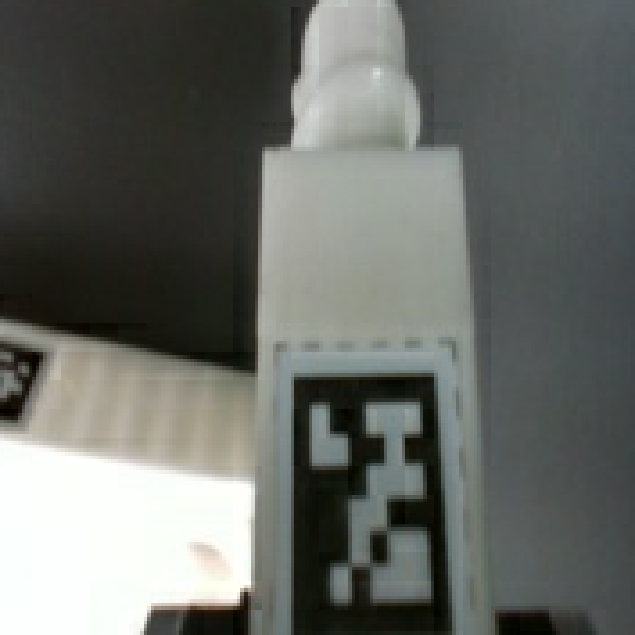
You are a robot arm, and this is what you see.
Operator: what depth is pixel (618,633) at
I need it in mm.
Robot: 218
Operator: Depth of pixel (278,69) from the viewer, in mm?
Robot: 152
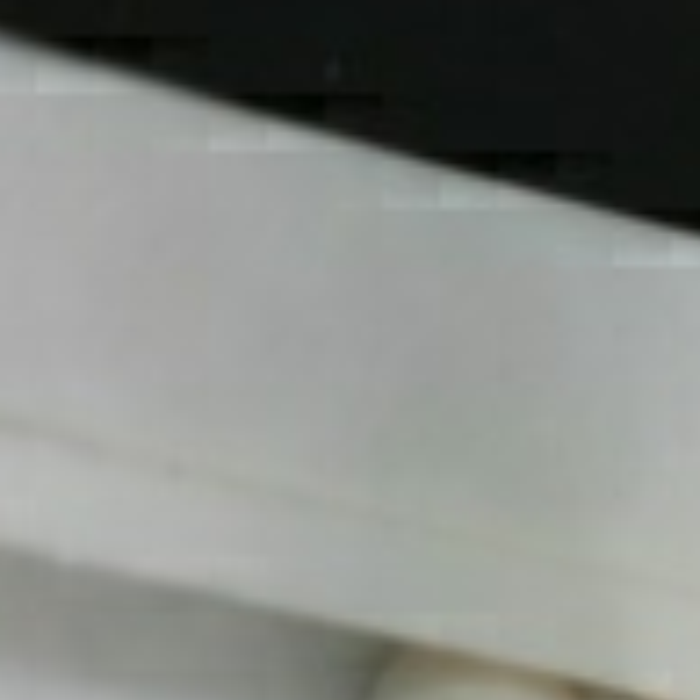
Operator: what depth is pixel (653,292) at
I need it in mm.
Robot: 111
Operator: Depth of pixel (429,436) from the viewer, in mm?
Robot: 113
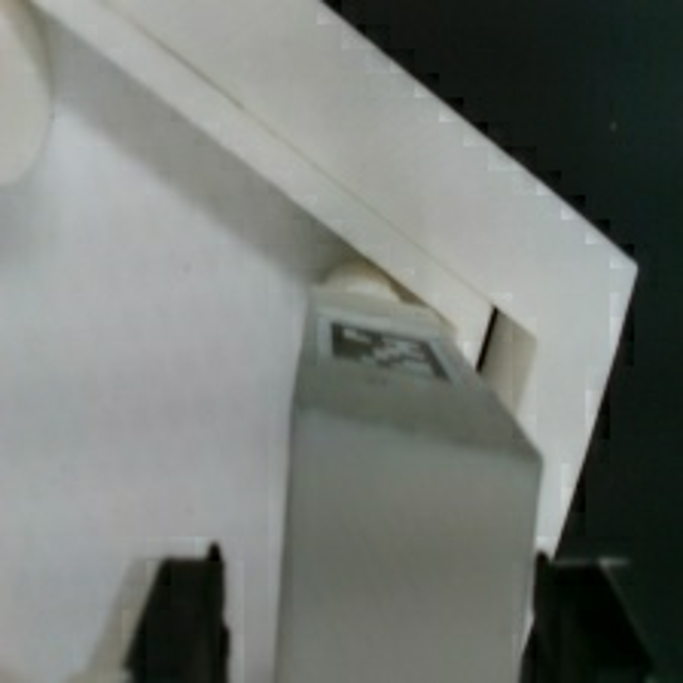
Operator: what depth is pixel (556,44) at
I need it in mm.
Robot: 143
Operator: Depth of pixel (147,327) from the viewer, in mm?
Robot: 148
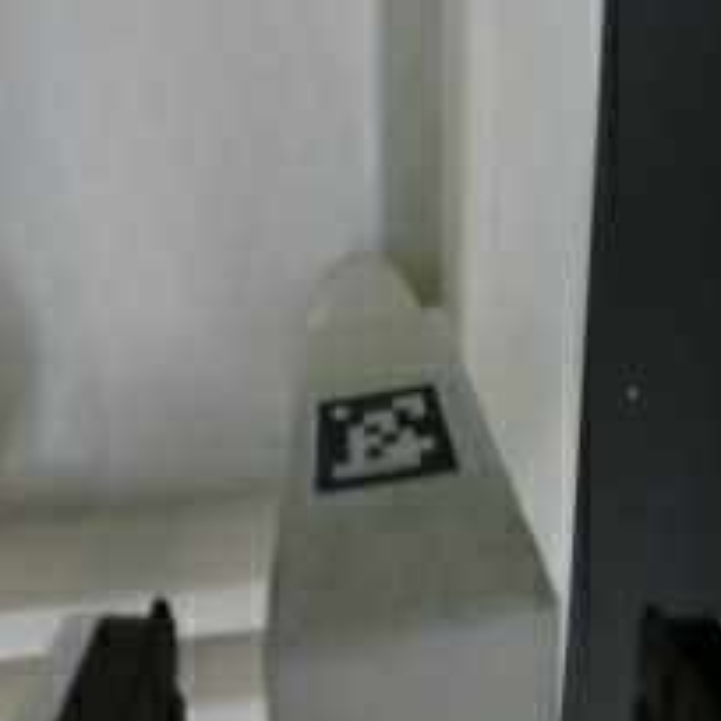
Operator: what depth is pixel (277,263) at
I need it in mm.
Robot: 140
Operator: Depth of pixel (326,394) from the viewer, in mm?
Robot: 95
